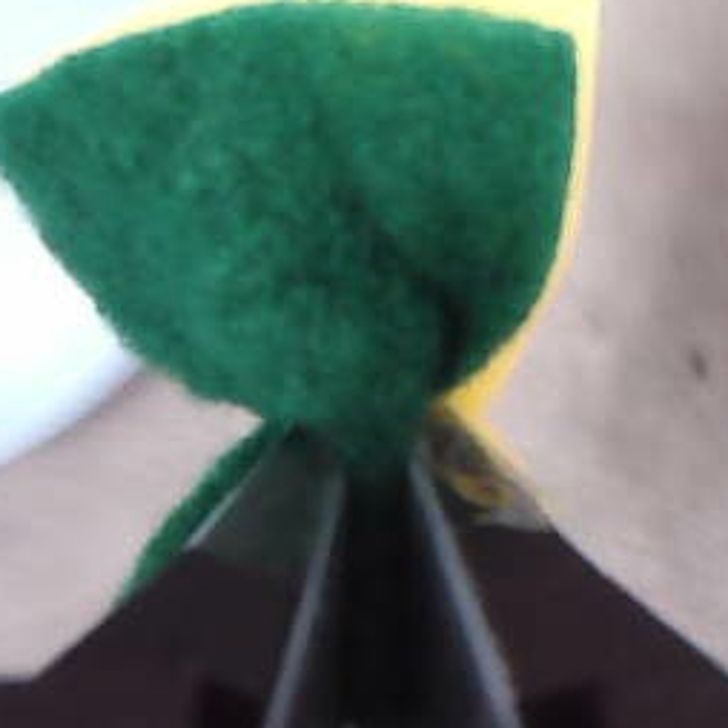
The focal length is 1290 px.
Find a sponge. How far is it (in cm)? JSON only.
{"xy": [305, 176], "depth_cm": 12.7}
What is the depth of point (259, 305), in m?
0.12
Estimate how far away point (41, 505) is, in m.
0.30
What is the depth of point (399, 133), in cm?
12.9
